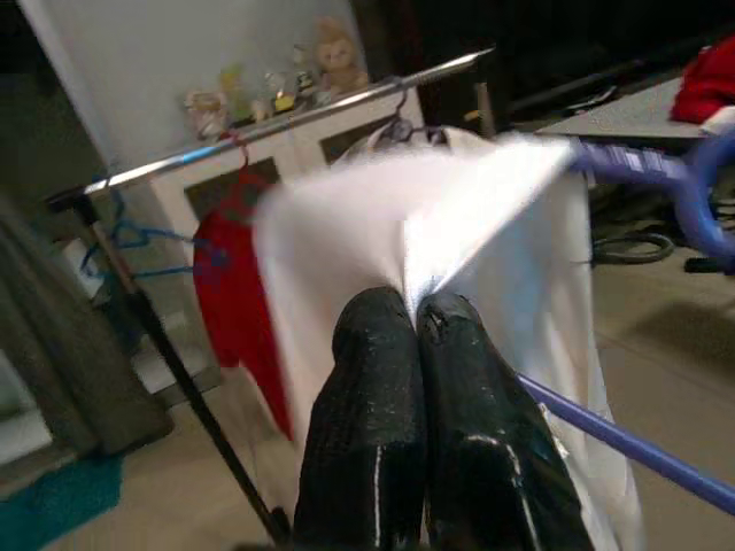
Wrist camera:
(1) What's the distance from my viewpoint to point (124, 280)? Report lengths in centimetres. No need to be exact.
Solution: 71 cm
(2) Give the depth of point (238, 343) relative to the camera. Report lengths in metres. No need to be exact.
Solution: 0.84 m
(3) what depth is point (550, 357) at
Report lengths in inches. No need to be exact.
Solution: 6 in
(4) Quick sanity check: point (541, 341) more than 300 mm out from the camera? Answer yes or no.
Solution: no
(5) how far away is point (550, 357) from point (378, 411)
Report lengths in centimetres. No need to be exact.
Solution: 11 cm
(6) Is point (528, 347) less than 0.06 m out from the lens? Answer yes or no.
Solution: no
